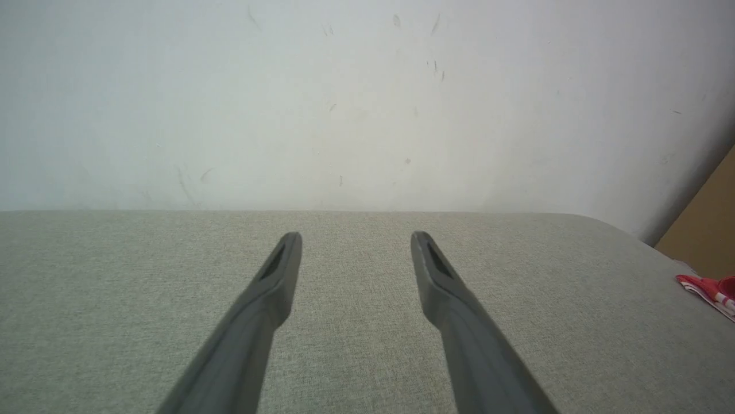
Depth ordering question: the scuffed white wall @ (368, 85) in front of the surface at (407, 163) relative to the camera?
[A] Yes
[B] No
A

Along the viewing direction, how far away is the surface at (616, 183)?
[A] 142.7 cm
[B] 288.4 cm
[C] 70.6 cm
C

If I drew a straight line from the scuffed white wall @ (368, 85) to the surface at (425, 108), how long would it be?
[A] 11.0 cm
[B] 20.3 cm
A

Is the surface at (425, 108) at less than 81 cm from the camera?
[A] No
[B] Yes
B

